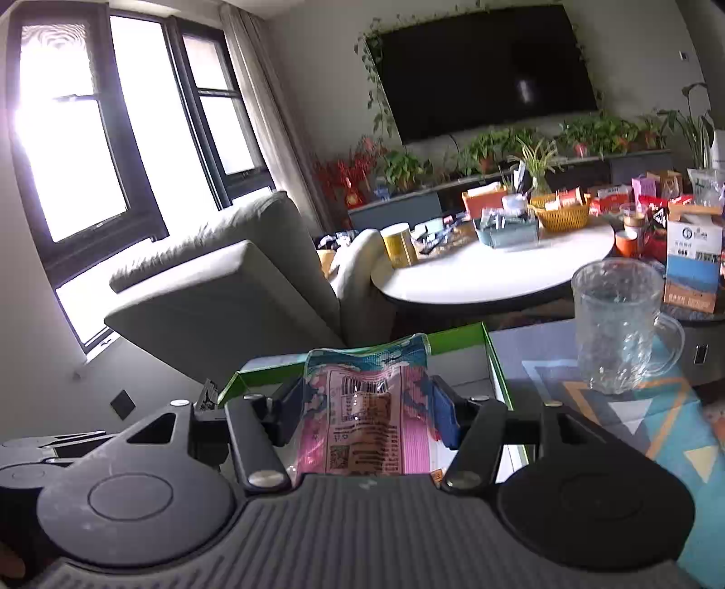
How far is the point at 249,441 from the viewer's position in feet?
0.23

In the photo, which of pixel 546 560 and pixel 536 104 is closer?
pixel 546 560

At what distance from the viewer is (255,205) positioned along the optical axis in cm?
63.2

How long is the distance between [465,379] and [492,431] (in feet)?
0.86

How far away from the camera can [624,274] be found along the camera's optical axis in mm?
225

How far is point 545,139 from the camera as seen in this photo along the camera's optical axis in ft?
6.62

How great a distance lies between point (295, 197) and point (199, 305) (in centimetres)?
185.2

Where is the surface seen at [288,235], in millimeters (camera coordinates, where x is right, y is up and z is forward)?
(-157, 133, 660)

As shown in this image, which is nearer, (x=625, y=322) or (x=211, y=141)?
(x=625, y=322)

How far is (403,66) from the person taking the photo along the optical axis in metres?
2.01

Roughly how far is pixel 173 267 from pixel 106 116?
1.14 metres

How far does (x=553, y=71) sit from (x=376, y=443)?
274.1 centimetres

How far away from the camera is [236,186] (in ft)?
6.40

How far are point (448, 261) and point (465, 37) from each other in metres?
2.05

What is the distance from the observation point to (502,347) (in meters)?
0.36

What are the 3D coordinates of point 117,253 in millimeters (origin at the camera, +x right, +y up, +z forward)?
(-1040, 198, 1118)

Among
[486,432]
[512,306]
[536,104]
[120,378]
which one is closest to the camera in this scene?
[486,432]

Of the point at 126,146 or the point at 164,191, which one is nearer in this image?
the point at 126,146

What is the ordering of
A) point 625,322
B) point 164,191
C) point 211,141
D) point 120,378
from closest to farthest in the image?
1. point 625,322
2. point 120,378
3. point 164,191
4. point 211,141

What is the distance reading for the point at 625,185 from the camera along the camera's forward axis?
1.82 metres

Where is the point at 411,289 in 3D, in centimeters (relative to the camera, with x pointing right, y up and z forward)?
(11.3, 3.0, 83.3)

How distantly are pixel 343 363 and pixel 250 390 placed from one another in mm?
270

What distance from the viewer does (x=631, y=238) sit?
2.137ft
